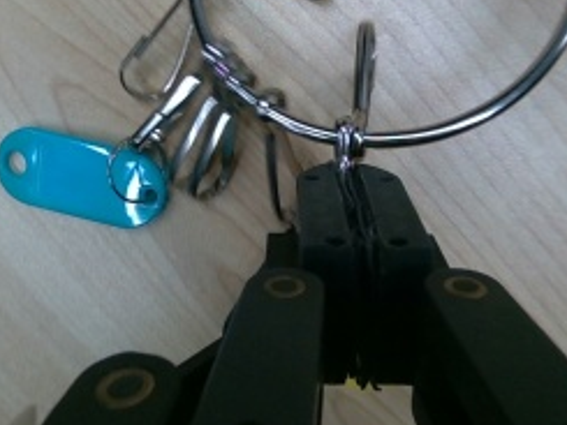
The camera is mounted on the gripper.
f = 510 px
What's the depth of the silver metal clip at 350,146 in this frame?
about 129 millimetres
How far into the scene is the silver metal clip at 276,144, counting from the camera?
about 133 millimetres
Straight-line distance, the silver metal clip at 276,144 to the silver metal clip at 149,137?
about 33 millimetres
